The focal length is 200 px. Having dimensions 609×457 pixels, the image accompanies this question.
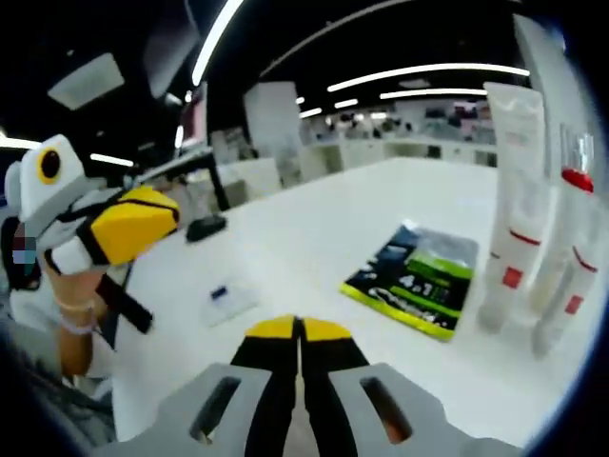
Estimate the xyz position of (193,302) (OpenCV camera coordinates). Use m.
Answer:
(-0.132, 0.092, 0.210)

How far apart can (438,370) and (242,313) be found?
186 millimetres

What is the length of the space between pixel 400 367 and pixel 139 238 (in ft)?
0.59

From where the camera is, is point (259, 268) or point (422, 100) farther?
point (422, 100)

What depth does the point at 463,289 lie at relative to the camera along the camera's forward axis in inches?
5.68

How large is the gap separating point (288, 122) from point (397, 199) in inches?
175.12

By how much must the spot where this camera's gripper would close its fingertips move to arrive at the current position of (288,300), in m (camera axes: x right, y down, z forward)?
(-0.025, 0.019, 0.069)

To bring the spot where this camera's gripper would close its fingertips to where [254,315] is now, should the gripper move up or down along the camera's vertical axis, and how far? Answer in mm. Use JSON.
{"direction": "down", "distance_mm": 32}

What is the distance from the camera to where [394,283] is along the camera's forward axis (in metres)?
0.18

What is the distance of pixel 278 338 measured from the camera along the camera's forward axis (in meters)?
0.08

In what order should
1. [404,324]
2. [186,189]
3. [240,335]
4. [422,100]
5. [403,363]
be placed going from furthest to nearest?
[422,100]
[186,189]
[240,335]
[404,324]
[403,363]

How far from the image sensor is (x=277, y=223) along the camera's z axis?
0.39 metres

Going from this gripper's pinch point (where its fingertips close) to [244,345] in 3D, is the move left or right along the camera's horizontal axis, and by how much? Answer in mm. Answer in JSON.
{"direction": "left", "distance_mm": 37}

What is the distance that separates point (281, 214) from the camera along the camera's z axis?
1.389 feet

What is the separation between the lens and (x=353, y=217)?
34.8 cm

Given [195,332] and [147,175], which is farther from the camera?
[147,175]

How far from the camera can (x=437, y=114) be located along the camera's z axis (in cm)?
345.3

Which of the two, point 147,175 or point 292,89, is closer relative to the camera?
point 147,175

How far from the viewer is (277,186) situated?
6.965 ft

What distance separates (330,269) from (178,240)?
14.25 inches

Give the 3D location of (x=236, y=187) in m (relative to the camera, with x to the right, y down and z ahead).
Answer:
(-0.609, -0.376, 1.792)

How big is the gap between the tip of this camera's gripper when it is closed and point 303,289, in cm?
8.1

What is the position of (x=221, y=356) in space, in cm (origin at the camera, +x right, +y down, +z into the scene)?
(-7.0, 11.3, 14.0)

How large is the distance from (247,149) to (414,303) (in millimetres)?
4945

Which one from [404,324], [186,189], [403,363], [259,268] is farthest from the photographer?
[186,189]

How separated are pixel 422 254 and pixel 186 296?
0.30 meters

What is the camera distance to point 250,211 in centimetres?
48.1
